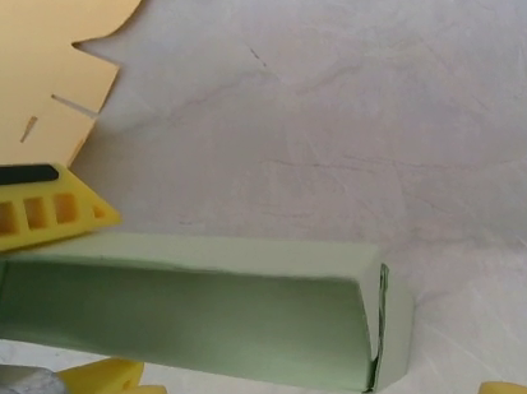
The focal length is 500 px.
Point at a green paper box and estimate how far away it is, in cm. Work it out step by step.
Position in the image: (281, 311)
Opposite edges: (163, 364), (176, 236)
Span in the image = sqrt((176 - 163)^2 + (364 - 236)^2) = 129 px
Actual span ≈ 4.5 cm
Distance = focal length * actual span / span in the image = 500 * 4.5 / 129 = 17.4 cm
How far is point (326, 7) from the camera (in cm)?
31.3
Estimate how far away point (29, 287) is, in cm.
18.4
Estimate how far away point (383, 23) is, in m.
0.299
